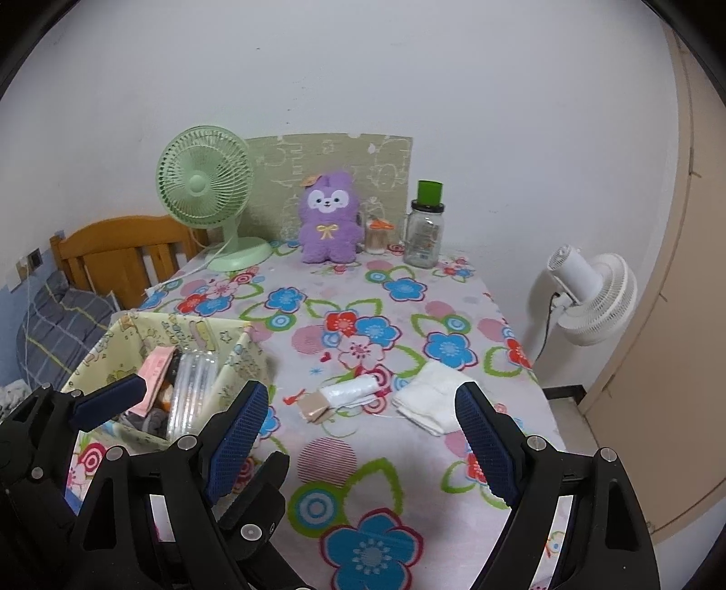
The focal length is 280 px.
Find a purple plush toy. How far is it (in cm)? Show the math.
Location: (331, 232)
Edge pixels: (300, 217), (356, 217)
Span in pixels = 356 - 300 = 56 px
Actual span ~ 12.8 cm
Distance = focal length * actual span / span in pixels = 280 * 12.8 / 56 = 64.0 cm
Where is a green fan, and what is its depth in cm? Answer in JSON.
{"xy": [203, 170], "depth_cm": 41.8}
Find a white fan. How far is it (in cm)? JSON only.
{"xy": [586, 324], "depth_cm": 55.5}
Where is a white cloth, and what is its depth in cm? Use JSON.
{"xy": [424, 400], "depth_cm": 28.6}
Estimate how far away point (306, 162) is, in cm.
62.5
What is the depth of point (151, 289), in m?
0.501
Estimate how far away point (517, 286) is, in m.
0.792
